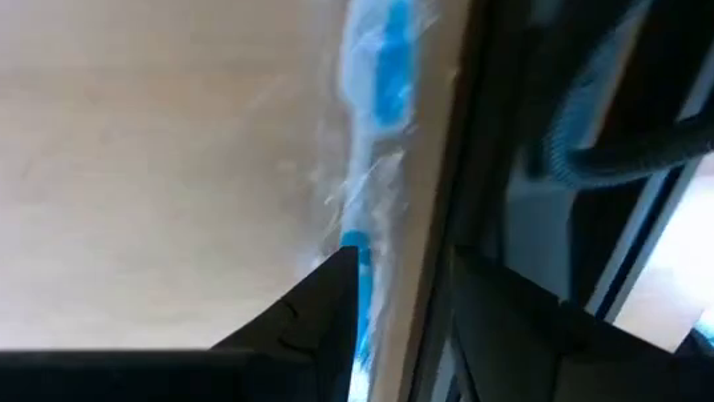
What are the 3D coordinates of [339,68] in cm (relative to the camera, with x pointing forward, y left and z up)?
(10.0, 0.4, 3.1)

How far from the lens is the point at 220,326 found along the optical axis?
132 mm

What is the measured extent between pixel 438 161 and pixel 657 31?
0.212 ft

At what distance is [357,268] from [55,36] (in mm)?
74

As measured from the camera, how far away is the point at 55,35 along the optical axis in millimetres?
79

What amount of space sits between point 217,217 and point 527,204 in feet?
0.286

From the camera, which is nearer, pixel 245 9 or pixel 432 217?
pixel 245 9

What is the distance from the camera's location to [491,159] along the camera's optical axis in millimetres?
119

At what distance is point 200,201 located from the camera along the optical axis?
10.7cm

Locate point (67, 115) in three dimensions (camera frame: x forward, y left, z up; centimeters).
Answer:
(8.7, 5.9, 1.7)

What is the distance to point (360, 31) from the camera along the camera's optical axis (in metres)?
0.096

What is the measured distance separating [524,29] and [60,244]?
121mm

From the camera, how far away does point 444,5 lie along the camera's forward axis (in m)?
0.098

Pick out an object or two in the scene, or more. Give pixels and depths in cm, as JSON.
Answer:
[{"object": "wrapped blue toothbrush", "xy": [380, 67], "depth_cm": 10.2}]

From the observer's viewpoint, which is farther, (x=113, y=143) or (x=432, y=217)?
(x=432, y=217)

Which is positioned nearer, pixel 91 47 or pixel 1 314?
pixel 91 47

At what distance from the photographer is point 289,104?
10.1cm

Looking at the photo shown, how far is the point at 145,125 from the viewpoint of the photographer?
0.305ft
